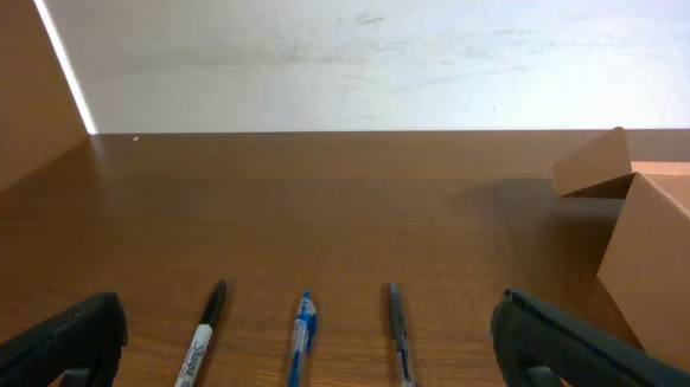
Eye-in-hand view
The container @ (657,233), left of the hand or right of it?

right

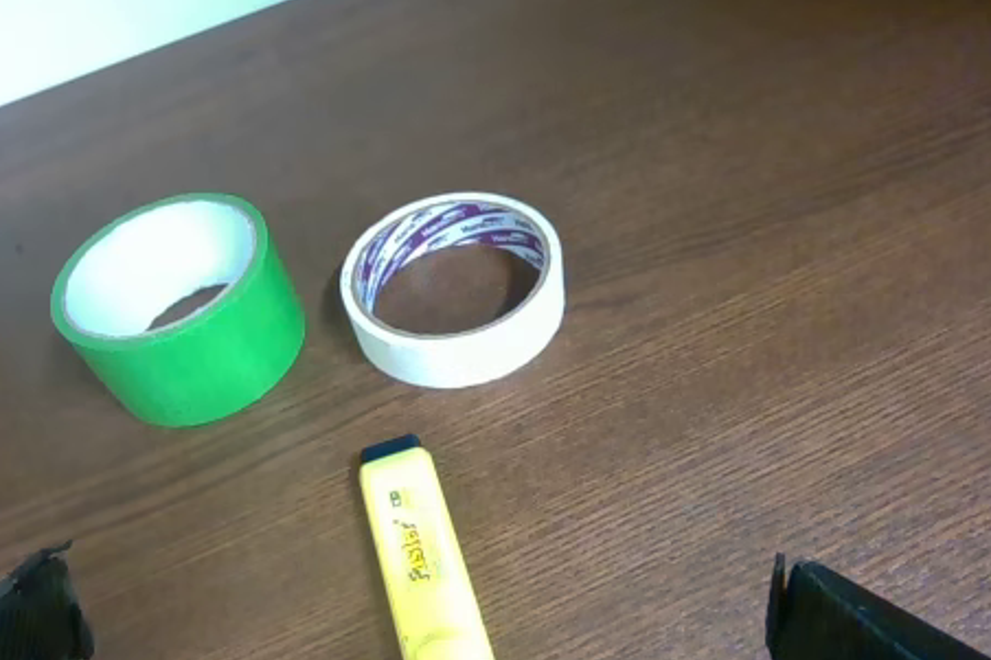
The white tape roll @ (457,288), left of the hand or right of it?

right

